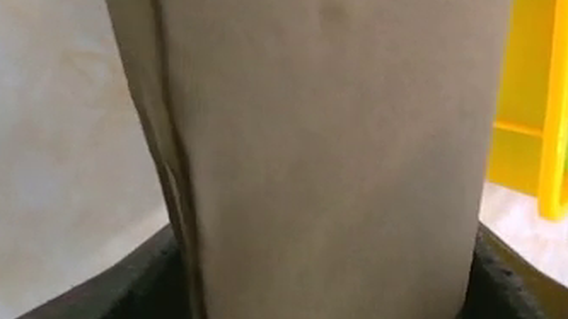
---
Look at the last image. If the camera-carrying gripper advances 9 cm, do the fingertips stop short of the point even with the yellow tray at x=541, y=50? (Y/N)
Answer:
Y.
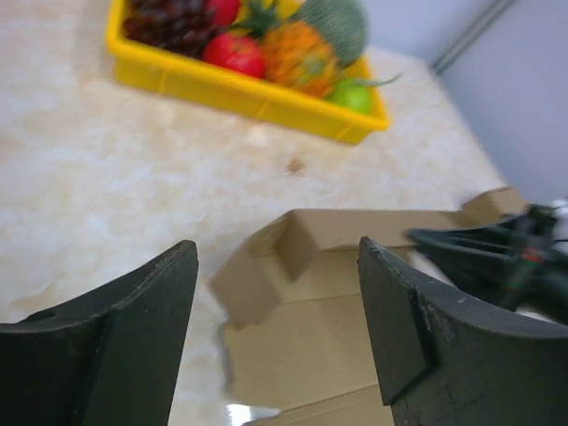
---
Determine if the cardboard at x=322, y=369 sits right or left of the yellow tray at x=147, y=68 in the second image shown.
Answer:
Right.
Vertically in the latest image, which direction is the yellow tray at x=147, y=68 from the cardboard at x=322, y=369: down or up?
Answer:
Up.
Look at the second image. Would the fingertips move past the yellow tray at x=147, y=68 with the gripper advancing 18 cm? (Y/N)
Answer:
N.
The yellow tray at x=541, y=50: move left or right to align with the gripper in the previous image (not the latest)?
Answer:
Left.
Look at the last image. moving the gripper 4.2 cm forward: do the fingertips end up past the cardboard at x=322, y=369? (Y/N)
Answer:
Y.
